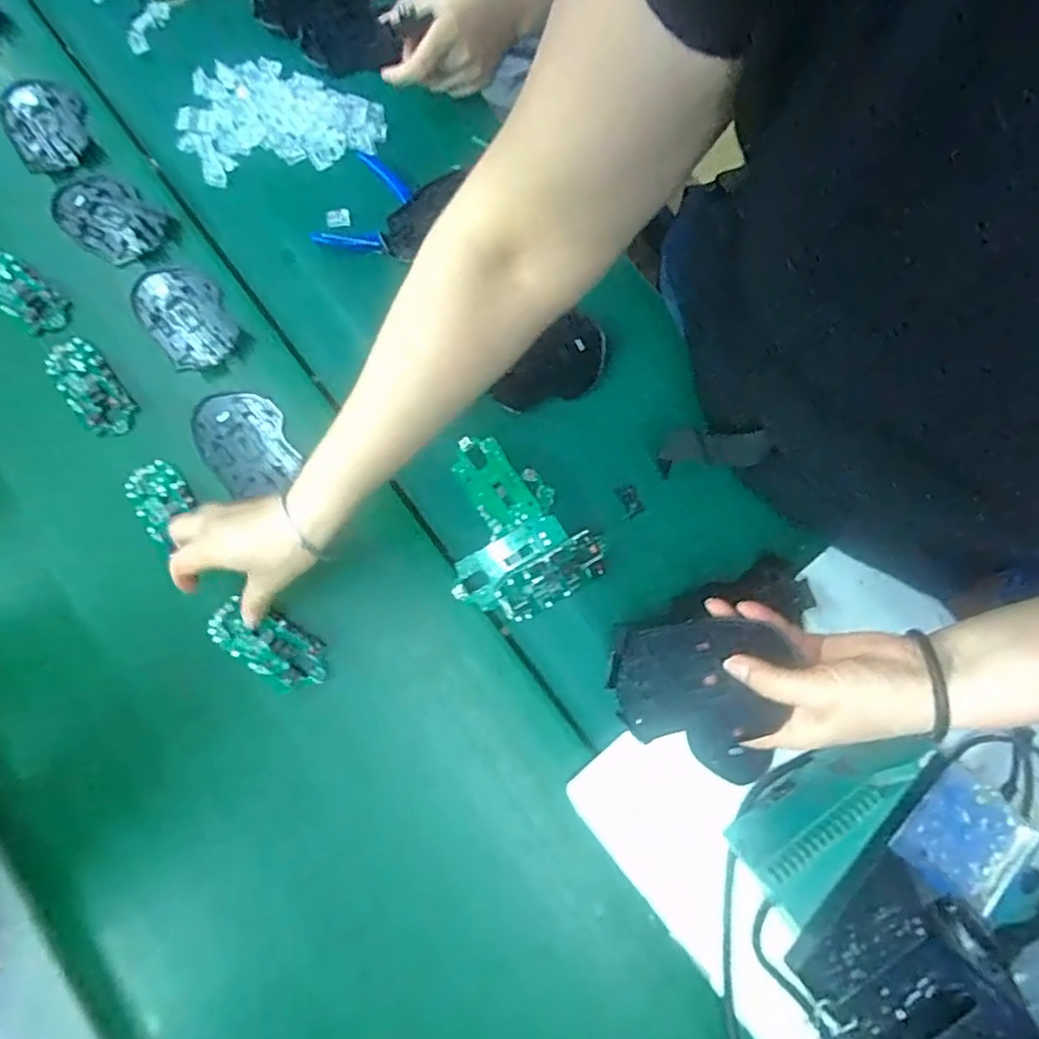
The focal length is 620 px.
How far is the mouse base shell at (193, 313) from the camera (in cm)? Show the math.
Edges: (152, 271), (225, 366)
Actual size: about 10.7 cm
Apparent size = sqrt((225 - 152)^2 + (366 - 271)^2) = 120 px
Depth = focal length * actual size / apparent size = 620 * 10.7 / 120 = 55.3 cm
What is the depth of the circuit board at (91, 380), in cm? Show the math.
Edges: (58, 343), (123, 435)
Actual size: about 9.9 cm
Apparent size = sqrt((123 - 58)^2 + (435 - 343)^2) = 113 px
Depth = focal length * actual size / apparent size = 620 * 9.9 / 113 = 54.3 cm
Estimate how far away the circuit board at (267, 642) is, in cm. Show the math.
Edges: (214, 611), (325, 679)
Actual size: about 10.4 cm
Apparent size = sqrt((325 - 214)^2 + (679 - 611)^2) = 130 px
Depth = focal length * actual size / apparent size = 620 * 10.4 / 130 = 49.6 cm
